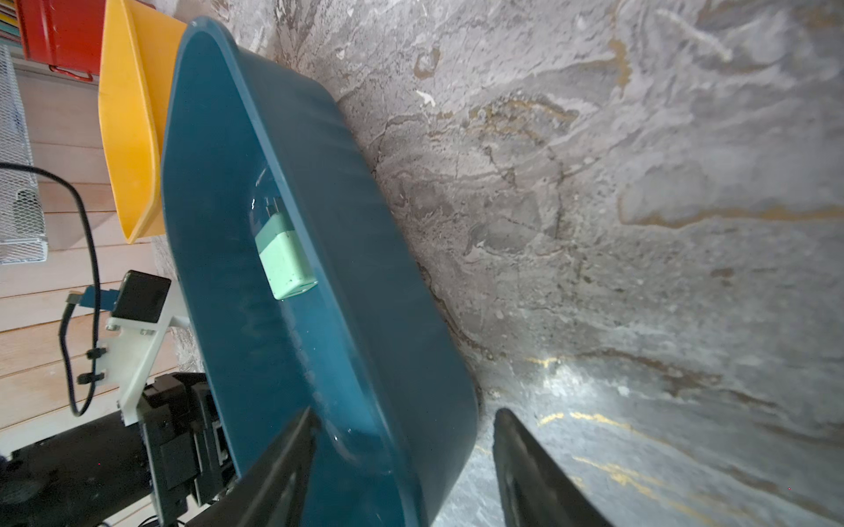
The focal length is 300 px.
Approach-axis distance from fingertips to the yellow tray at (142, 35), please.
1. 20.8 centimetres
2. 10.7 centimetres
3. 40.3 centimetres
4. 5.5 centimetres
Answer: 1. 20.8 centimetres
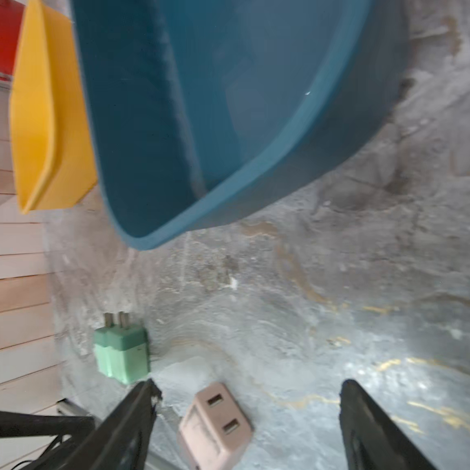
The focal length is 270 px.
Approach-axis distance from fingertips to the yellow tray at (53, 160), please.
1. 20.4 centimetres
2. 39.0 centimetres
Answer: 1. 20.4 centimetres
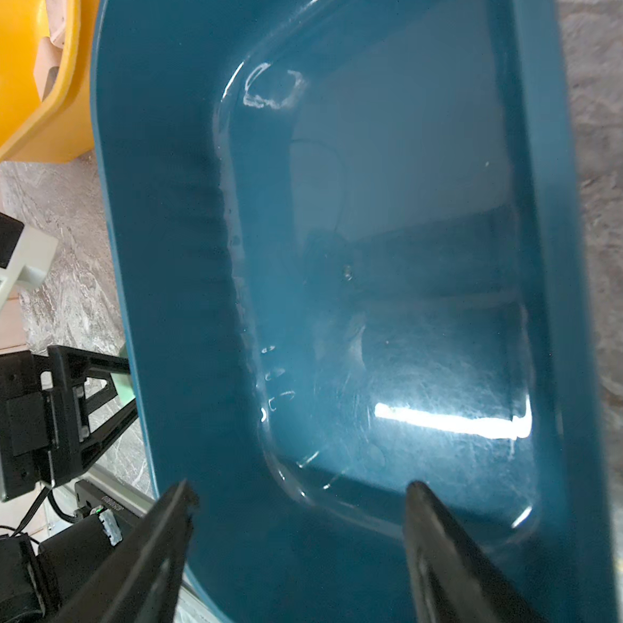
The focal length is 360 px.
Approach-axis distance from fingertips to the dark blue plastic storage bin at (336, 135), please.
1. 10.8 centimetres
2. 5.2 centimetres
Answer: 1. 10.8 centimetres
